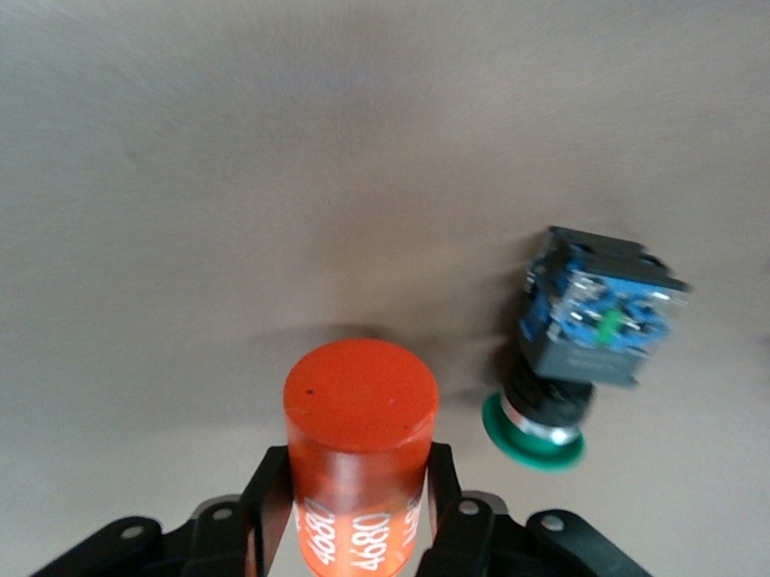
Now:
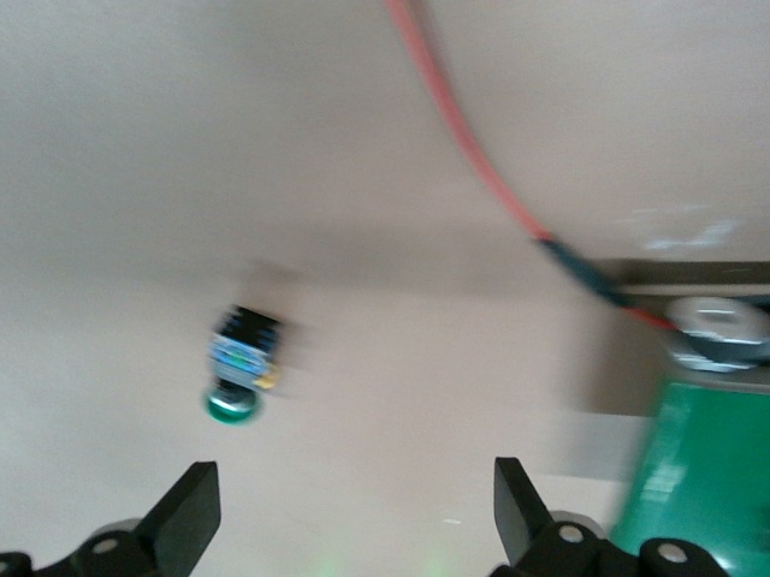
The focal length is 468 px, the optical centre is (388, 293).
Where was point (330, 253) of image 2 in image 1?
out of view
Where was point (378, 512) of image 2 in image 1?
[686, 555]
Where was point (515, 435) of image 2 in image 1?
out of view
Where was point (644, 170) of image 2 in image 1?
out of view
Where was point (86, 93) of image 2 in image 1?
out of view
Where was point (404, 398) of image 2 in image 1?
out of view
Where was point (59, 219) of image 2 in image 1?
[166, 86]
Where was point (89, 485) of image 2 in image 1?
out of view
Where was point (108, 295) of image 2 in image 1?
[268, 262]
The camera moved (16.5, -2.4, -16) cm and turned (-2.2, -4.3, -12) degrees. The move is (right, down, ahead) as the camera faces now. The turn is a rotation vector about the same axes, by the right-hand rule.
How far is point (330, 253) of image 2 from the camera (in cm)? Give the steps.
In image 1: out of view, so can't triangulate
Depth ≈ 26.3 cm
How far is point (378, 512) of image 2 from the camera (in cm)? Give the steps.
In image 1: (686, 555)
Lens distortion: small
Without the rotation = (686, 555) rotated by (2.2, 4.3, 12) degrees = (668, 604)
Parallax in x = 668 - 378 = 290 px
Pixels from centre = 668 - 388 = 280 px
Depth = (focal length × move right - pixels from centre × move ahead) / parallax = (468 × 16.5 - 280 × (-16)) / 290 = (7722 - (-4480)) / 290 = 12202 / 290 = 42.1 cm
